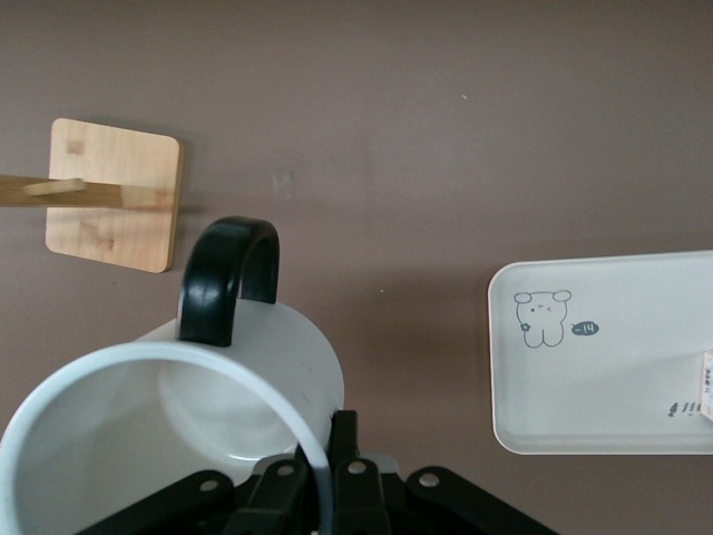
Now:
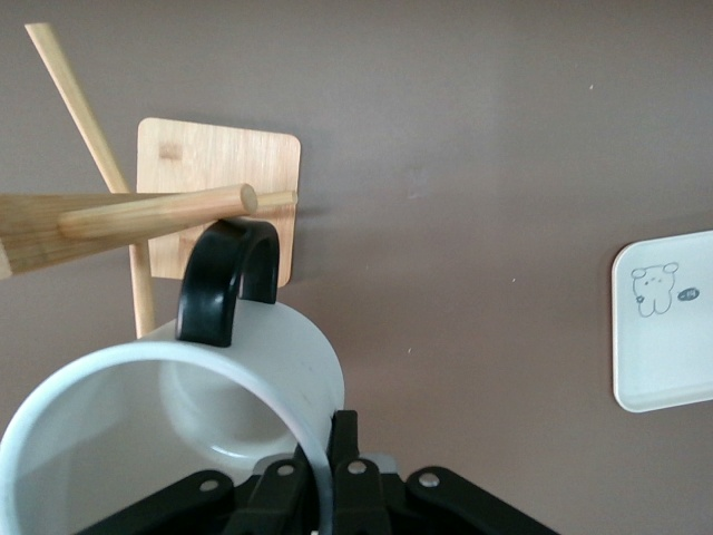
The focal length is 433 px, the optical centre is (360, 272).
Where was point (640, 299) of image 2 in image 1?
[525, 327]
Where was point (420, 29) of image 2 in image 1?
[290, 41]
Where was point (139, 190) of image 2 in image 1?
[52, 177]
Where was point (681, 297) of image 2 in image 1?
[576, 330]
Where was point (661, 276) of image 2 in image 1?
[550, 304]
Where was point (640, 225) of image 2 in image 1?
[524, 246]
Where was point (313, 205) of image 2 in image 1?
[194, 202]
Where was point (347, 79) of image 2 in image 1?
[223, 88]
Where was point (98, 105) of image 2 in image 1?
[26, 106]
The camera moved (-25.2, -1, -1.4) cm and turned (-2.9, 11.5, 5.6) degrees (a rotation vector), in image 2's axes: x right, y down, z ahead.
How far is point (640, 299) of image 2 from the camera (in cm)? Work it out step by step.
Match in image 1: (525, 327)
Lens distortion: small
Corrected for the turn = (525, 327) rotated by (2.9, -11.5, -5.6) degrees = (434, 291)
Disparity in x = 434 − 640 = -206 px
Pixels from centre = 434 − 360 = 74 px
Depth = (focal length × move right − pixels from centre × move ahead) / disparity = (433 × (-25.2) − 74 × (-1.4)) / (-206) = (-10911.6 − (-103.6)) / (-206) = -10808 / (-206) = 52.5 cm
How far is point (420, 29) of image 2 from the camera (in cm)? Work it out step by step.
Match in image 1: (290, 41)
Lens distortion: small
Corrected for the turn = (290, 41) rotated by (2.9, -11.5, -5.6) degrees = (167, 10)
Disparity in x = 167 − 420 = -253 px
Pixels from centre = 167 − 360 = -193 px
Depth = (focal length × move right − pixels from centre × move ahead) / disparity = (433 × (-25.2) − (-193) × (-1.4)) / (-253) = (-10911.6 − 270.2) / (-253) = -11181.8 / (-253) = 44.2 cm
